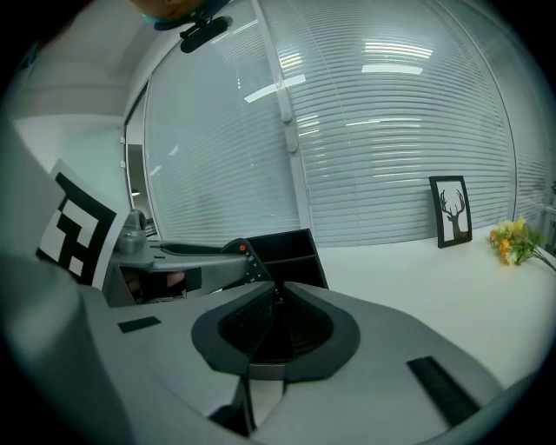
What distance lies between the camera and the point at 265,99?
361 millimetres

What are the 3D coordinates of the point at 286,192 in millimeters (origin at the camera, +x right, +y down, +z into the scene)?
(22, -91, 430)

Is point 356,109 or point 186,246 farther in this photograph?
point 356,109

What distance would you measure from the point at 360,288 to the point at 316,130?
0.430 m

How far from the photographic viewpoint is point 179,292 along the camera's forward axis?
0.080 m

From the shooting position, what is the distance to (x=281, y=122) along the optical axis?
37.1 centimetres

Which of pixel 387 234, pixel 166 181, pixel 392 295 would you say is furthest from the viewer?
pixel 166 181

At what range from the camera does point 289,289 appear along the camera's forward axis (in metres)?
0.091

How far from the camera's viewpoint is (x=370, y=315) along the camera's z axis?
0.164 ft

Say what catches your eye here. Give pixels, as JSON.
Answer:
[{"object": "remote", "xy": [249, 258]}]

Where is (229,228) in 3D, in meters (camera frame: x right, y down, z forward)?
(-0.219, 0.037, 0.556)

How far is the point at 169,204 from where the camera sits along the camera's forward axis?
693 mm

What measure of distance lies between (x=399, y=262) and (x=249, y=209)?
19.88 inches

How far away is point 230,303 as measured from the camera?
0.066 m

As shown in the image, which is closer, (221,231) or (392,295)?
(392,295)

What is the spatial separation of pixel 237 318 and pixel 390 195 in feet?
1.487

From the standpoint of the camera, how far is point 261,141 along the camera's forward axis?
40.9 centimetres

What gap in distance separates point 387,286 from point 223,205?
0.599 meters
